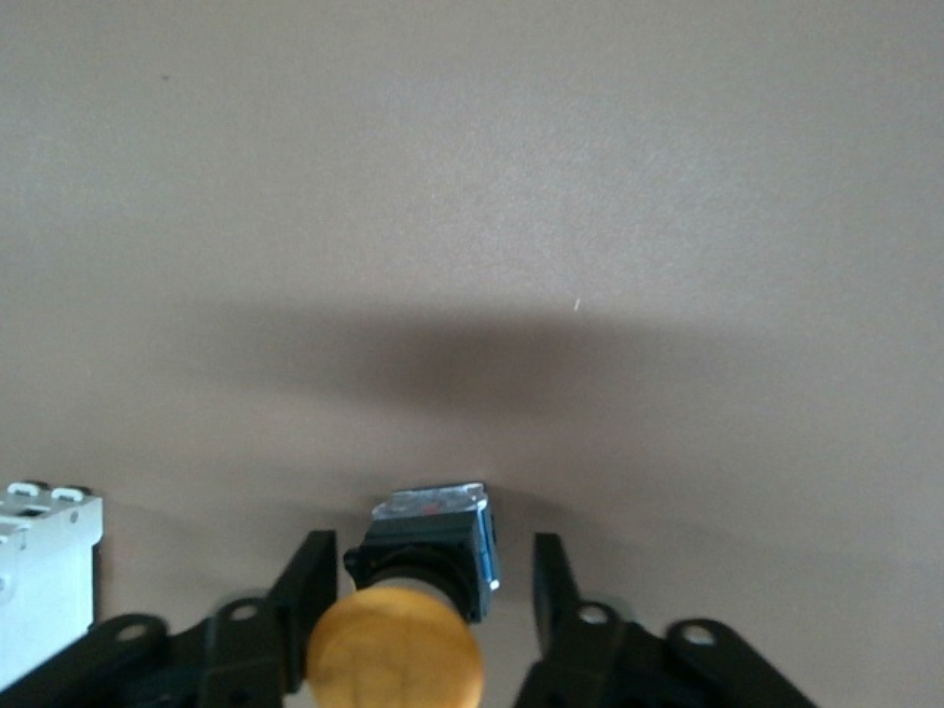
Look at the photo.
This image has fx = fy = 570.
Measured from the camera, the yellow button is 11.6 cm away.
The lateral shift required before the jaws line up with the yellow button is 0.7 cm left.
